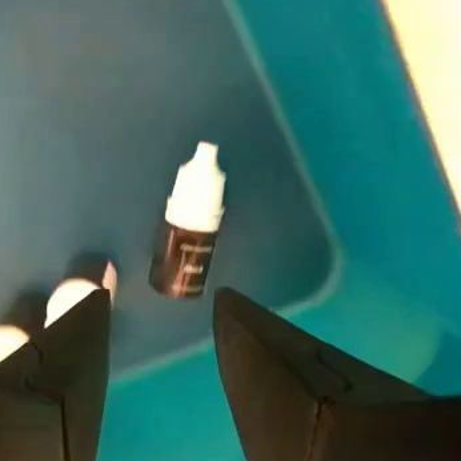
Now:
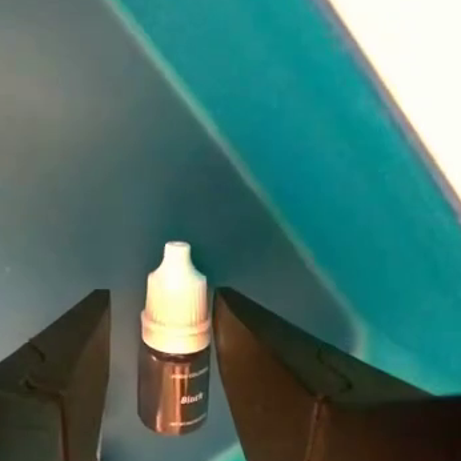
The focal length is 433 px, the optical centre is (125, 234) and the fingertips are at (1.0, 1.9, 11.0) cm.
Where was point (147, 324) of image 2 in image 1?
[171, 205]
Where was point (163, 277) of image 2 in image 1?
[189, 170]
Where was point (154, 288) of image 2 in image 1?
[181, 178]
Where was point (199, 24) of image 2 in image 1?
out of view
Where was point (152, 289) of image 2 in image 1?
[179, 179]
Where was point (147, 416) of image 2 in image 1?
[156, 284]
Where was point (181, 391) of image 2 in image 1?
[187, 260]
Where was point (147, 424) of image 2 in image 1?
[154, 288]
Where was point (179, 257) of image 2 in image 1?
[208, 153]
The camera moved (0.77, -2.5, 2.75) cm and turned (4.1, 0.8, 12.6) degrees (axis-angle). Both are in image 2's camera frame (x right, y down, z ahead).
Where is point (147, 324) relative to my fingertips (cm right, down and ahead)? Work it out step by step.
Match in image 1: (171, 205)
Lens distortion: small
With the camera's turn undone = (171, 205) rotated by (-4.1, -0.8, -12.6) degrees = (161, 227)
Disparity in y = 227 - 324 = -97 px
Pixels from centre = 227 - 234 = -7 px
Depth = (focal length * move down - pixels from centre * move ahead) / disparity = (433 * (-2.5) - (-7) * 2.75) / (-97) = (-1082.5 - (-19.25)) / (-97) = -1063.25 / (-97) = 11.0 cm
Right of the camera = (x - centre x) * depth / focal length = (147 - 125) * 11.0 / 433 = 0.6 cm
Down from the camera = (y - centre y) * depth / focal length = (324 - 234) * 11.0 / 433 = 2.3 cm
Offset = (right, down, depth) - fingertips = (0.6, 2.3, 11.0) - (1.0, 1.9, 11.0) = (-0.4, 0.4, 0.0) cm
Between the fingers? yes
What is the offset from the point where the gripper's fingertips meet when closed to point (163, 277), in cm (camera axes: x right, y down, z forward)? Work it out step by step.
Match in image 1: (189, 170)
Lens distortion: small
With the camera's turn undone = (189, 170) rotated by (-4.1, -0.8, -12.6) degrees = (170, 190)
Disparity in y = 190 - 277 = -87 px
Pixels from centre = 190 - 234 = -44 px
Depth = (focal length * move down - pixels from centre * move ahead) / disparity = (433 * (-2.5) - (-44) * 2.75) / (-87) = (-1082.5 - (-121)) / (-87) = -961.5 / (-87) = 11.1 cm
Right of the camera = (x - centre x) * depth / focal length = (163 - 125) * 11.1 / 433 = 1.0 cm
Down from the camera = (y - centre y) * depth / focal length = (277 - 234) * 11.1 / 433 = 1.1 cm
Offset = (right, down, depth) - fingertips = (1.0, 1.1, 11.1) - (1.0, 1.9, 11.0) = (0.0, -0.8, 0.1) cm
Between the fingers? yes
